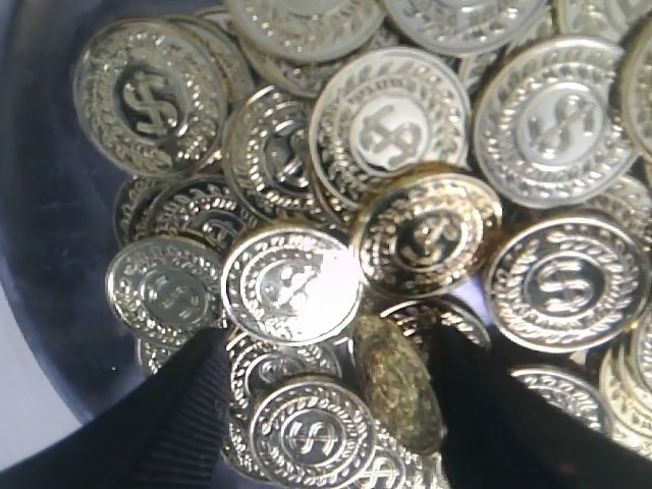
Q: Would the coin at x=150, y=97 make it through a 0.58 inches-wide passage? Return a boolean.
A: false
